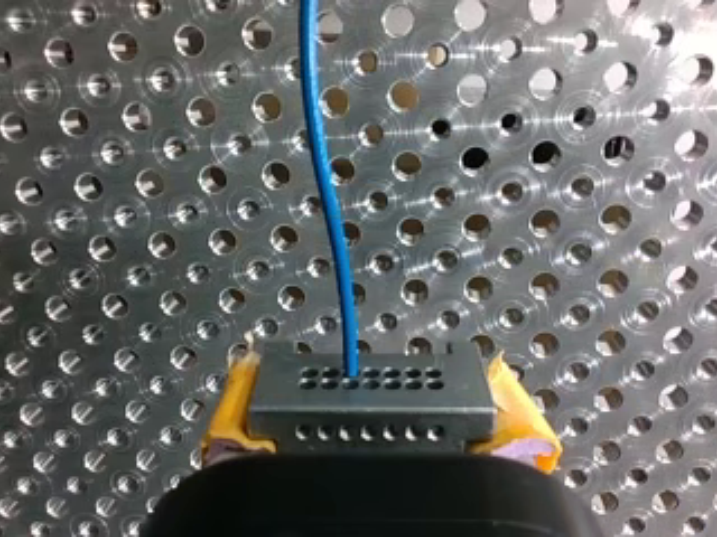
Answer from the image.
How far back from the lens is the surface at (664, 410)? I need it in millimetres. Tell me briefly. It's 218 mm away.
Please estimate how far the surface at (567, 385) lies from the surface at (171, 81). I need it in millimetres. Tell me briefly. Around 157 mm, point to point.
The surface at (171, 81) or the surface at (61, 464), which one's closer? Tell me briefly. The surface at (171, 81), it seems.
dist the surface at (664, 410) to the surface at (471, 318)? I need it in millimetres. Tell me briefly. About 70 mm, straight-line.
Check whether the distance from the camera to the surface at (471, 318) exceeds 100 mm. Yep
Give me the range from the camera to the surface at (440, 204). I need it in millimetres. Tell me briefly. It's roughly 205 mm from the lens.
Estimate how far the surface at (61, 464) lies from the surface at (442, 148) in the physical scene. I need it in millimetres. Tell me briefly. Close to 179 mm.
